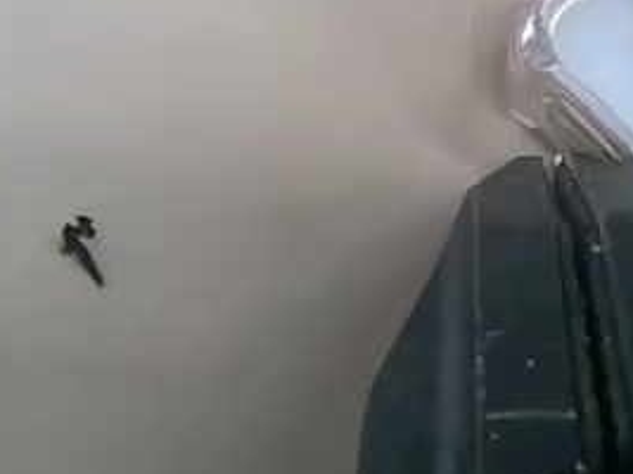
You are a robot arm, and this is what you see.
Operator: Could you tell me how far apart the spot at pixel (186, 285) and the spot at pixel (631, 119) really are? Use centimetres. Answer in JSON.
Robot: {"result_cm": 4.9}
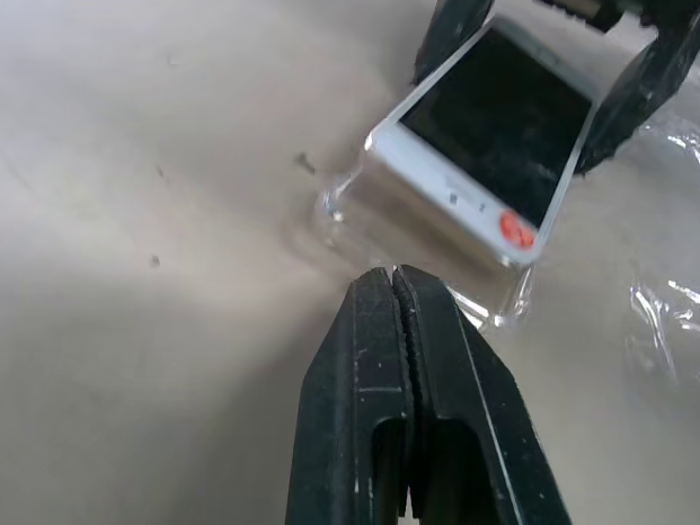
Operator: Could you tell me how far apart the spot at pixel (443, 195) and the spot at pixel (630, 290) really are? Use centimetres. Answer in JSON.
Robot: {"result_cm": 8.2}
